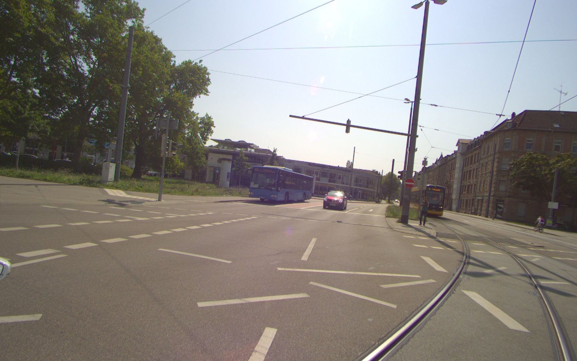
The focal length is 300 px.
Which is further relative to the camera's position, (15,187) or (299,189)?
(299,189)

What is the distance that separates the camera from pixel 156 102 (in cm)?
3552

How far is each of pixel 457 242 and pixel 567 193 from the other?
45263mm

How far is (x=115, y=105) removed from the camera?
30.5 meters

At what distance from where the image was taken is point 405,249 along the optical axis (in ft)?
29.1

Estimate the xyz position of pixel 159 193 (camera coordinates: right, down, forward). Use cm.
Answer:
(-828, 31, 1877)

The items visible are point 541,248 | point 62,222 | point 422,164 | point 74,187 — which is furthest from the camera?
point 422,164

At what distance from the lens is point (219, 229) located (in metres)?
8.59

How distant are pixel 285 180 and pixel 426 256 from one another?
17545 mm

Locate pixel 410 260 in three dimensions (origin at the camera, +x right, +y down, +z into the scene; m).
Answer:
(3.02, 1.74, 7.44)

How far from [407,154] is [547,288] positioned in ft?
116

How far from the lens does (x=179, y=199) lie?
17662mm

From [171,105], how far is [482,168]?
60.5 metres

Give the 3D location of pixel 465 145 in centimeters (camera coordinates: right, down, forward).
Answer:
(4547, -1066, 7668)

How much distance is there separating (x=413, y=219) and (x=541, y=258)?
11.7 m

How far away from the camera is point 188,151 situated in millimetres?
25662

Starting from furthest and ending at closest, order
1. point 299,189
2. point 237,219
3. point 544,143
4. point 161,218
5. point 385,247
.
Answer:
point 544,143 > point 299,189 > point 237,219 > point 161,218 > point 385,247

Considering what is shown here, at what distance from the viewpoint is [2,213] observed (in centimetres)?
720

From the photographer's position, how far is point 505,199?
51614 millimetres

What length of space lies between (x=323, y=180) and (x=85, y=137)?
48.1 m

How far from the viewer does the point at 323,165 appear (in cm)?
6894

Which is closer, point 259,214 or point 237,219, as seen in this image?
point 237,219

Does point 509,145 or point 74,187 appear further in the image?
point 509,145
